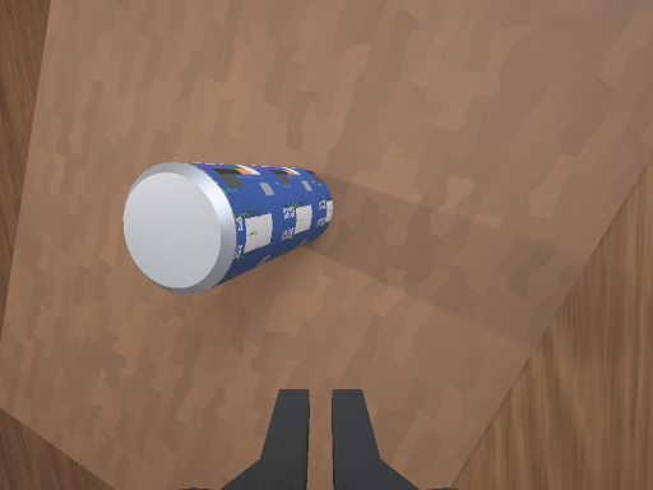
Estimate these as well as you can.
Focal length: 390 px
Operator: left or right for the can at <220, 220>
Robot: I'd say left.
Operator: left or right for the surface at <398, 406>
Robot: I'd say right.
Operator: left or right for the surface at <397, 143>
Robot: I'd say right.
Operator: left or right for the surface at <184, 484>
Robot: I'd say left.
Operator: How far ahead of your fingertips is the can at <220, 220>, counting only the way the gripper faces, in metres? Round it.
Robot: Close to 0.06 m.
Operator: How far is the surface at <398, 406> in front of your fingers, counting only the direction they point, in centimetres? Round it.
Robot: 13 cm more.
